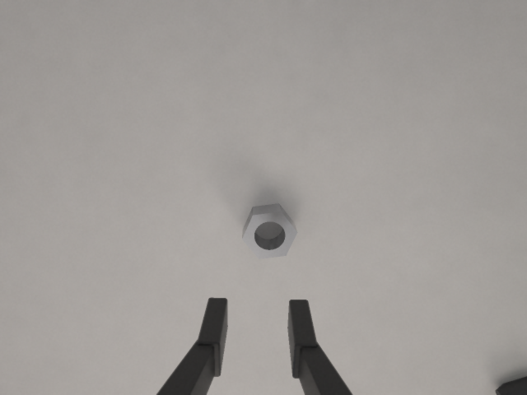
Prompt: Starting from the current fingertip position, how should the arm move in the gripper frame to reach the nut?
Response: Roughly 0.6 cm to the right, 0.2 cm up and 5.6 cm forward.

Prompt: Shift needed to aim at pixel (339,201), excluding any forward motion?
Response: Shift 4.5 cm to the right and 2.4 cm up.

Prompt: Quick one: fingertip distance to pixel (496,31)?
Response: 17.3 cm away.

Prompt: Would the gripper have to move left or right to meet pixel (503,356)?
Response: The answer is right.

